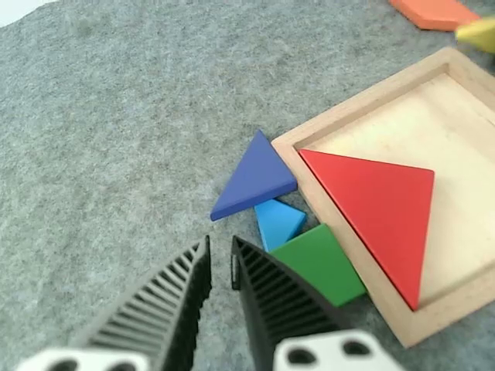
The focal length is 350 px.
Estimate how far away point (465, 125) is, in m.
0.189
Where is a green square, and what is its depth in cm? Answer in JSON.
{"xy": [315, 255], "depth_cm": 16.3}
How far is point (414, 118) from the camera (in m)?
0.199
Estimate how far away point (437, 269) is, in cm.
15.7
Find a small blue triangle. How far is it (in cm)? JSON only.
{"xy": [281, 222], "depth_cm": 17.9}
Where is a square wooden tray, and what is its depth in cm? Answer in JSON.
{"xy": [427, 117], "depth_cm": 19.7}
